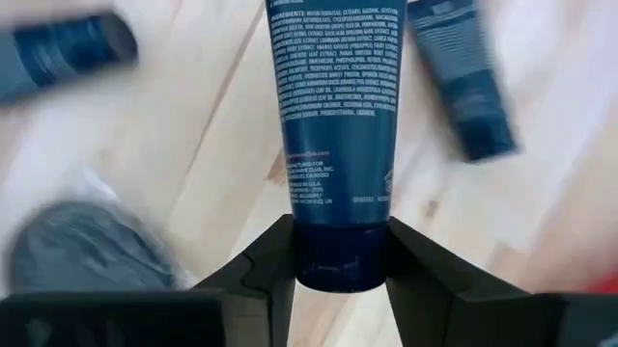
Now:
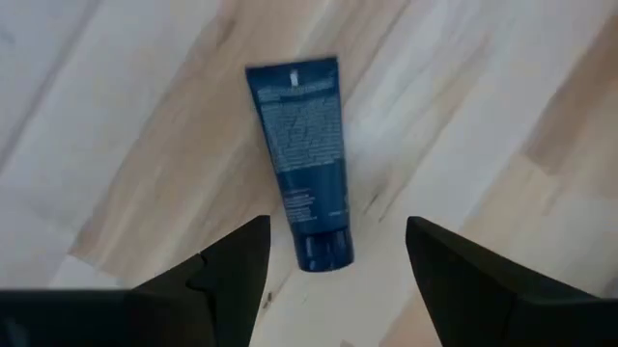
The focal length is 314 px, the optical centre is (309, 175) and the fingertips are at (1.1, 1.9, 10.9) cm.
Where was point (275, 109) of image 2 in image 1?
[429, 32]
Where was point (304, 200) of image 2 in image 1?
[476, 99]
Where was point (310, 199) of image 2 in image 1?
[481, 97]
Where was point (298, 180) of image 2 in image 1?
[465, 84]
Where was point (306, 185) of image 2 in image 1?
[475, 86]
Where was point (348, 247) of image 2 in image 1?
[508, 132]
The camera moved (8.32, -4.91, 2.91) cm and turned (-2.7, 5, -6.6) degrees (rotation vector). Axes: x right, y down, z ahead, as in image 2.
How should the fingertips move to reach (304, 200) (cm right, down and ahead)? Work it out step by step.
In image 1: (476, 99)
Lens distortion: small
With the camera's turn undone = (476, 99) rotated by (2.7, -5, 6.6) degrees = (452, 104)
Disparity in x = 452 − 304 = 148 px
Pixels from centre = 452 − 309 = 143 px
Depth = (focal length × move right − pixels from centre × move ahead) / disparity = (314 × 8.32 − 143 × 2.91) / 148 = (2612.48 − 416.13) / 148 = 2196.35 / 148 = 14.8 cm
Right of the camera = (x − centre x) × depth / focal length = (304 − 309) × 14.8 / 314 = -0.2 cm
Down from the camera = (y − centre y) × depth / focal length = (200 − 175) × 14.8 / 314 = 1.2 cm
Offset = (right, down, depth) − fingertips = (-0.2, 1.2, 14.8) − (1.1, 1.9, 10.9) = (-1.3, -0.7, 3.9) cm
Between the fingers? no
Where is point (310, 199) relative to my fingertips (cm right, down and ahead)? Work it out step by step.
In image 1: (481, 97)
Lens distortion: small
With the camera's turn undone = (481, 97) rotated by (2.7, -5, 6.6) degrees = (457, 103)
Disparity in x = 457 − 310 = 147 px
Pixels from centre = 457 − 309 = 148 px
Depth = (focal length × move right − pixels from centre × move ahead) / disparity = (314 × 8.32 − 148 × 2.91) / 147 = (2612.48 − 430.68) / 147 = 2181.8 / 147 = 14.8 cm
Right of the camera = (x − centre x) × depth / focal length = (310 − 309) × 14.8 / 314 = 0.0 cm
Down from the camera = (y − centre y) × depth / focal length = (199 − 175) × 14.8 / 314 = 1.1 cm
Offset = (right, down, depth) − fingertips = (0.0, 1.1, 14.8) − (1.1, 1.9, 10.9) = (-1.1, -0.8, 3.9) cm
Between the fingers? no
